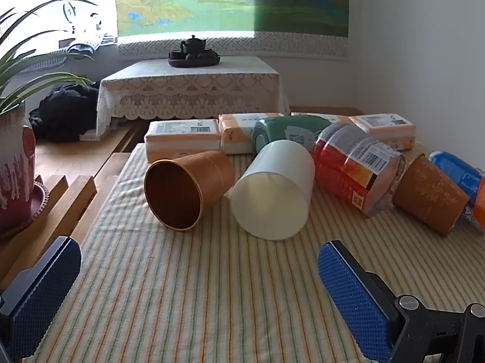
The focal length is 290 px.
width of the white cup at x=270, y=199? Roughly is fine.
around 7 cm
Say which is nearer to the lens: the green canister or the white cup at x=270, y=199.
the white cup
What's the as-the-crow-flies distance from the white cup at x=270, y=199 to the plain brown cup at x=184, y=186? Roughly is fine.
around 11 cm
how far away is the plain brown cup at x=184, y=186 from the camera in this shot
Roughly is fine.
around 33 cm
